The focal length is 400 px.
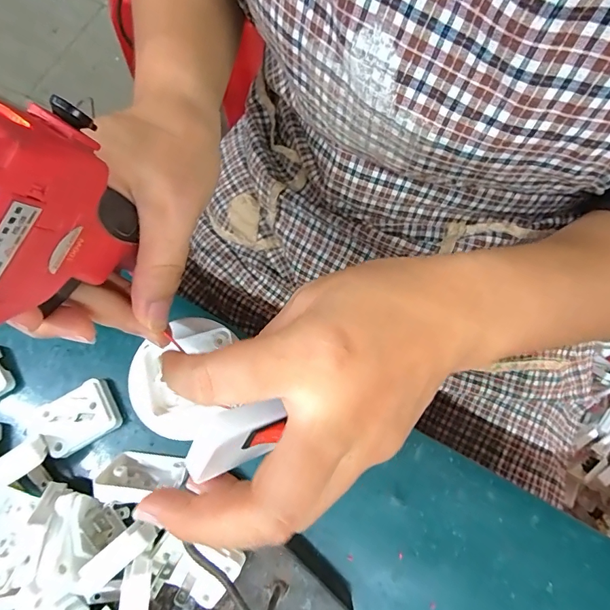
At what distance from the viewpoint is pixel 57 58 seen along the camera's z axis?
126.0cm

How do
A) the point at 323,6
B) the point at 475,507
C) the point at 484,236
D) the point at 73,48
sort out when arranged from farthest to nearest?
1. the point at 73,48
2. the point at 484,236
3. the point at 475,507
4. the point at 323,6

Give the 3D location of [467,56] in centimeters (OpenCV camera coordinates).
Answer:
(6.7, -10.3, 16.9)

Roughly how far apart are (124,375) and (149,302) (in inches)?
5.40

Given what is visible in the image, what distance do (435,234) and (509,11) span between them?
17.0cm

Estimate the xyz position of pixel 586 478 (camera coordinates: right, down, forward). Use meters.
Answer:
(0.366, 0.226, 0.525)

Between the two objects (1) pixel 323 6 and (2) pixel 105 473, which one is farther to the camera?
(2) pixel 105 473

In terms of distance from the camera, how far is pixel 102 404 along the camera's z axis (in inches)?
10.61

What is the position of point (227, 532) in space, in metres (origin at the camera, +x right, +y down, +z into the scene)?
(-0.024, 0.071, 0.125)

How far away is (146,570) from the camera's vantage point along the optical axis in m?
0.205

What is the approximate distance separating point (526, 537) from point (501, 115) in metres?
0.246

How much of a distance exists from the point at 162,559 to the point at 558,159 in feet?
0.950

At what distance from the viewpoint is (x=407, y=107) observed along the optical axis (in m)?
0.192

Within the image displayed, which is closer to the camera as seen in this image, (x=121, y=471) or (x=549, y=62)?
(x=549, y=62)

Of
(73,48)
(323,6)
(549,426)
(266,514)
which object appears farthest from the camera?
(73,48)

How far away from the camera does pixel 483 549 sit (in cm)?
25.2

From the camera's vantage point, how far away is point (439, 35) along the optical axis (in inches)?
6.71

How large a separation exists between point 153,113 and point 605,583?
0.365 meters

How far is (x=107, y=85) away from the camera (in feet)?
4.031

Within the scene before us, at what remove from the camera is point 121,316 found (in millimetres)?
186

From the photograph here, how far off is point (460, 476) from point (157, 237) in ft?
0.764

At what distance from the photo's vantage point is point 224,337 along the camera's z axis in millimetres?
214
